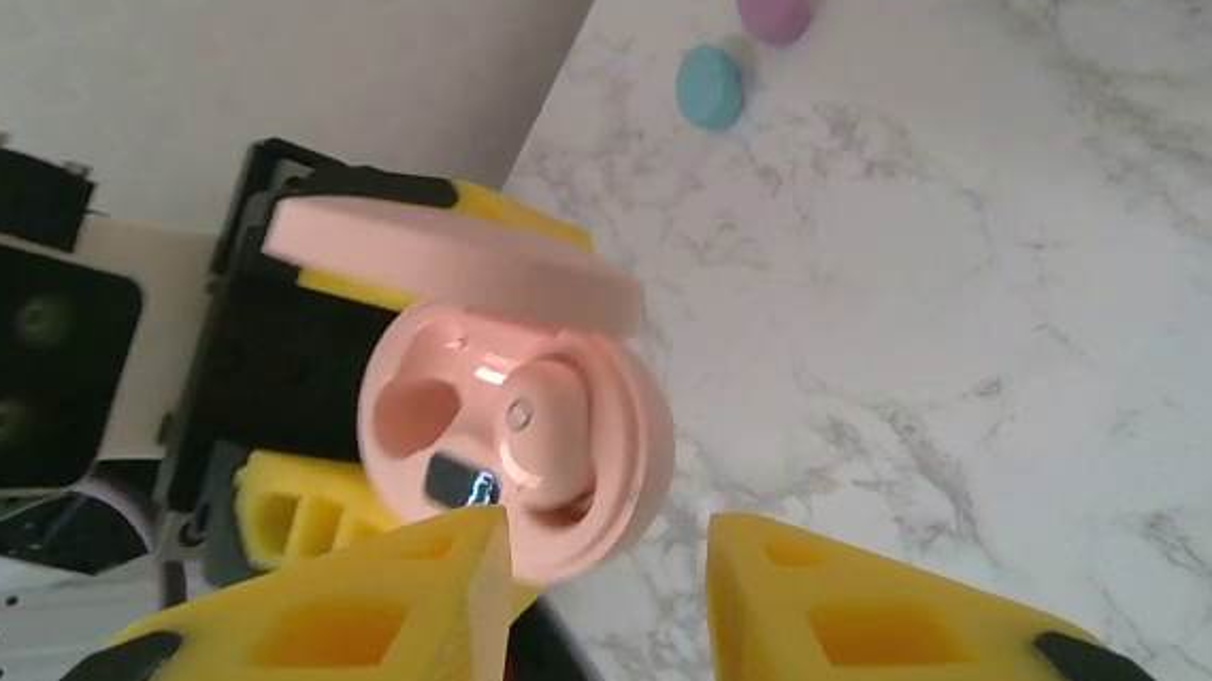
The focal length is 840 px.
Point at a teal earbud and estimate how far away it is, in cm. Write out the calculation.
Pixel: (710, 86)
Endpoints: (710, 45), (710, 130)
Span in the image = 130 − 45 = 85 px
True span ≈ 5.9 cm
Depth = focal length × true span / span in the image = 840 × 5.9 / 85 = 58.3 cm
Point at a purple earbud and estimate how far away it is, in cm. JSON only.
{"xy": [774, 3], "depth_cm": 53.8}
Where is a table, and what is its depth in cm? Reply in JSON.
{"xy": [1032, 262], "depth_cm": 39.6}
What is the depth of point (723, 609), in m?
0.082
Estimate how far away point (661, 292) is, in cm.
57.1
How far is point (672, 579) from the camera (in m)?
0.495
